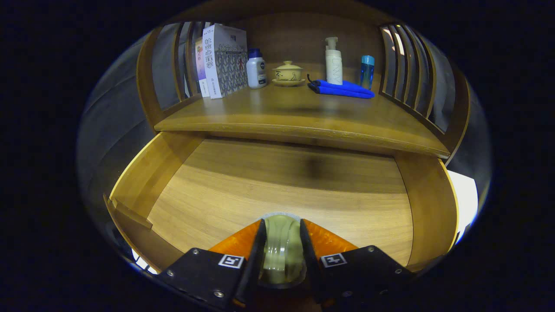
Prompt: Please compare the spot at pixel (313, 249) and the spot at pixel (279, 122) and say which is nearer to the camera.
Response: the spot at pixel (313, 249)

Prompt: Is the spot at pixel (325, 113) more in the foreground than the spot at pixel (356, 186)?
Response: yes

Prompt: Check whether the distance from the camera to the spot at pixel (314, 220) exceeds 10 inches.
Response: no

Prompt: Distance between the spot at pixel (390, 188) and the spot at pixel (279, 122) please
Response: ~8.7 inches

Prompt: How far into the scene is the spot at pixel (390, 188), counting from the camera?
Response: ~7.4 inches

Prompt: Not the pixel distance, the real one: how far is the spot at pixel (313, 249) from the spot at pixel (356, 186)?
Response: ~6.2 inches

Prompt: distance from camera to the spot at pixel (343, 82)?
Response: ~12.4 inches

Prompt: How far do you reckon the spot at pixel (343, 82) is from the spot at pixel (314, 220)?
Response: ~15.7 inches

